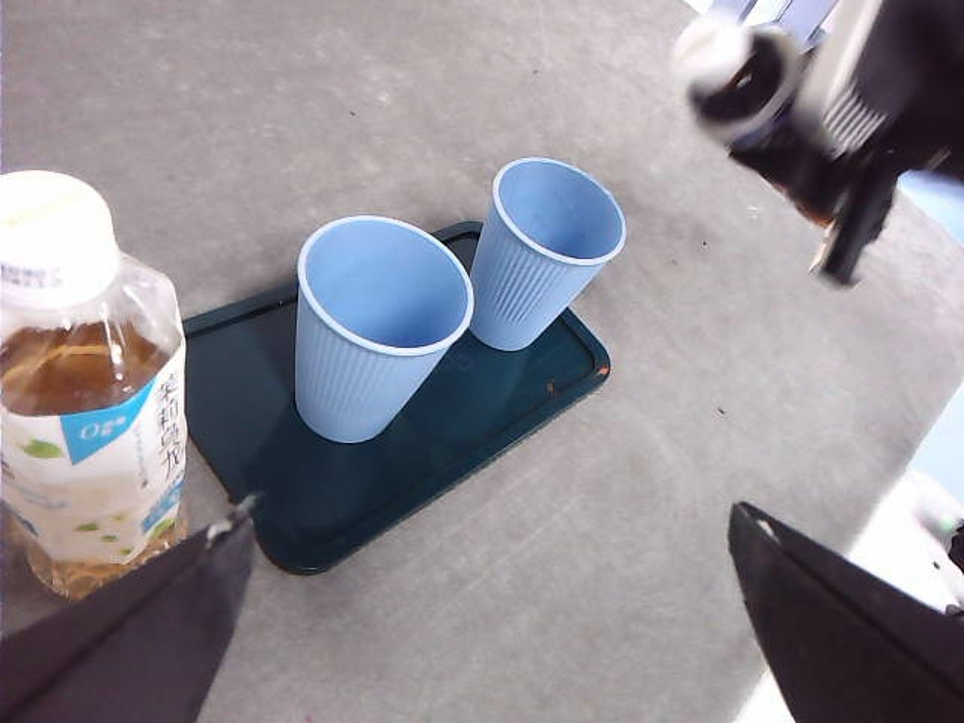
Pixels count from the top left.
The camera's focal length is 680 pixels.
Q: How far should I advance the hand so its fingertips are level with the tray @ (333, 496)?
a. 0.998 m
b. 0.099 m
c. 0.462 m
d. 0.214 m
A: d. 0.214 m
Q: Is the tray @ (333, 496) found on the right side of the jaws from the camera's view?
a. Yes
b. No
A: b. No
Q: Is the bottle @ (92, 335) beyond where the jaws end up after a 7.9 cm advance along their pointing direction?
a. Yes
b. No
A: b. No
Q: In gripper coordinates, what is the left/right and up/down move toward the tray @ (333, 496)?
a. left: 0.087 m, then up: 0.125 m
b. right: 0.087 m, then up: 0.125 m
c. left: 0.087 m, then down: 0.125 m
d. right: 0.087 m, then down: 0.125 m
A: c. left: 0.087 m, then down: 0.125 m
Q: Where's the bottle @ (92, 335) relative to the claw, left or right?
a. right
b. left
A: b. left
